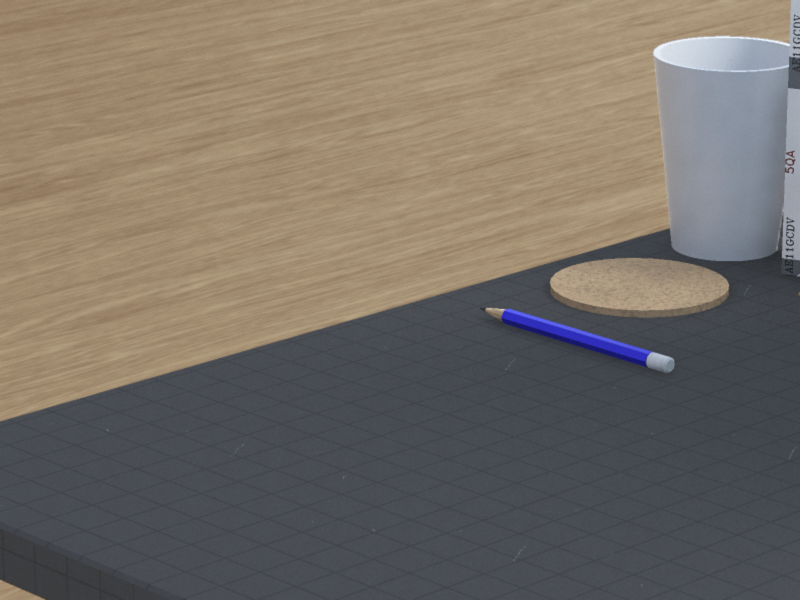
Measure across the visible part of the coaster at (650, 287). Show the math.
Physical span ≈ 9.7 cm
Endpoints: (550, 287), (728, 287)
Apparent span = 728 - 550 = 178 px
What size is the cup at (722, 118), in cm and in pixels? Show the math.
Physical span ≈ 13.3 cm
Endpoints: (722, 37), (722, 260)
Apparent span = 260 - 37 = 223 px
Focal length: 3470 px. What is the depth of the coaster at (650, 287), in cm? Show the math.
Distance from the camera = focal length * physical span / apparent span = 3470 * 9.7 / 178 = 189.1 cm
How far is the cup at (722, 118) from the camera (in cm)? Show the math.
Distance from the camera = focal length * physical span / apparent span = 3470 * 13.3 / 223 = 207.0 cm
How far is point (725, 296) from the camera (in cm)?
188.8
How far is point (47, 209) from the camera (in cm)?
533.7
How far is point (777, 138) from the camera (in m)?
1.94
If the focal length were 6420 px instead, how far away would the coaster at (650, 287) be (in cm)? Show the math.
Distance from the camera = focal length * physical span / apparent span = 6420 * 9.7 / 178 = 349.9 cm
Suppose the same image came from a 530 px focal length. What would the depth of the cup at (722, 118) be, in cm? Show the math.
Distance from the camera = focal length * physical span / apparent span = 530 * 13.3 / 223 = 31.6 cm
